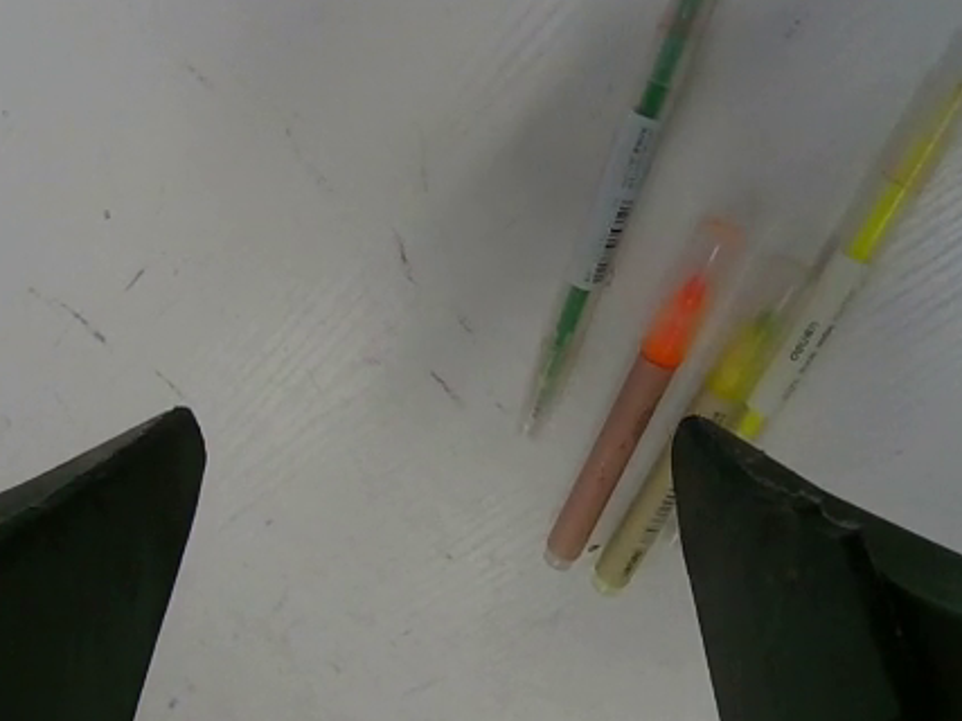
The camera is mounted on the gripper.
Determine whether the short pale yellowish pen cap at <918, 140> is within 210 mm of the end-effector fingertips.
yes
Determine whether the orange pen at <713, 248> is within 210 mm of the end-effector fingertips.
yes
